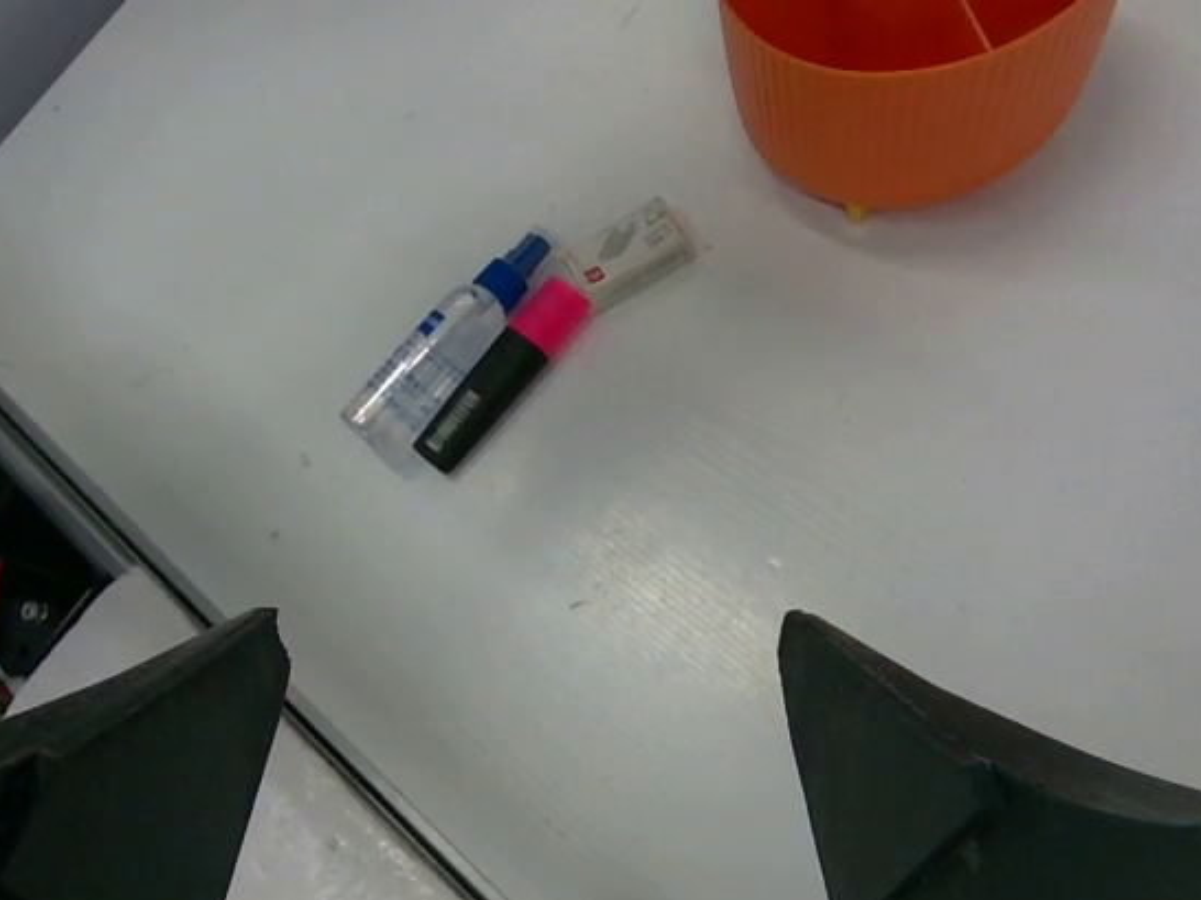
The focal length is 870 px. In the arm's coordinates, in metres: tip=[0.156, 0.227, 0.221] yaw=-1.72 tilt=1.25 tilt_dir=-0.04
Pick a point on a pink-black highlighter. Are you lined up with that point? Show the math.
Pink-black highlighter: pixel (555, 313)
Where the gripper would land if lowered straight down: (720, 753)
Offset right in the picture: about -0.061 m
Offset up in the picture: about 0.198 m
Picture right, in the arm's axes = (cos(yaw), sin(yaw)) = (cos(-1.72), sin(-1.72)) = (-0.149, -0.989)
Picture up, in the arm's axes = (-sin(yaw), cos(yaw)) = (0.989, -0.149)
Move = offset right * picture right + offset up * picture up = -0.061 * (-0.149, -0.989) + 0.198 * (0.989, -0.149) = (0.205, 0.031) m
New position = tip + move = (0.156, 0.227) + (0.205, 0.031) = (0.361, 0.258) m
Length of the move = sqrt(0.205^2 + 0.031^2) = 0.207 m
Lined up (within 0.02 m)? 0.207 >= 0.02, so no
